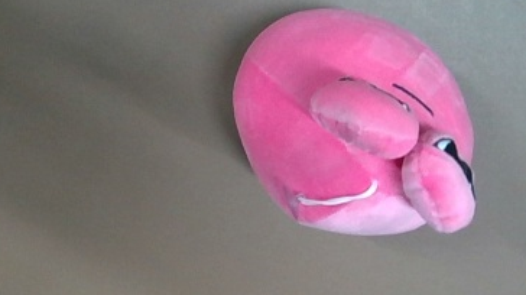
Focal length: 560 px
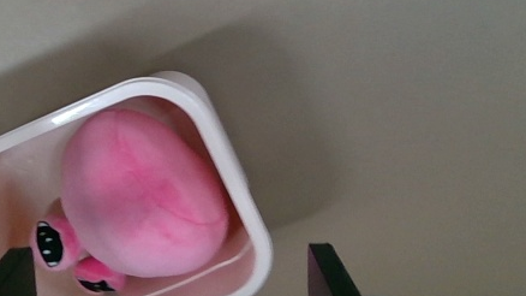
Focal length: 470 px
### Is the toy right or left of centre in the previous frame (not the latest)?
right

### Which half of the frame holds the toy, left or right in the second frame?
left

